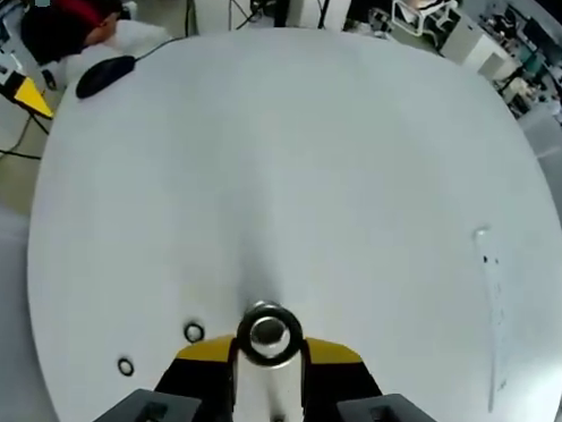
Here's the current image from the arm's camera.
point-to-point distance the large washer at (244, 337)–point (444, 243): 25.0 cm
point-to-point distance point (343, 349)–point (289, 165): 19.0 cm
point-to-point distance point (209, 134)–point (397, 183): 21.8 cm
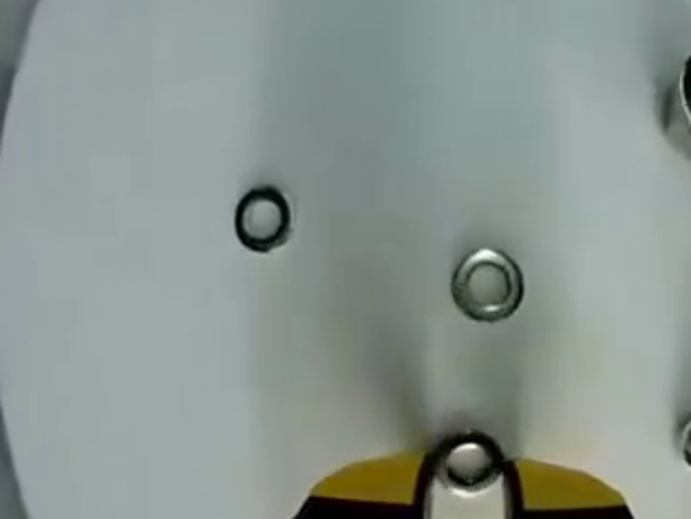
point-to-point distance point (82, 418)–point (250, 467): 7.2 cm
point-to-point distance point (451, 467)–point (338, 456): 3.2 cm
point-to-point distance point (495, 250)–point (367, 248): 3.5 cm
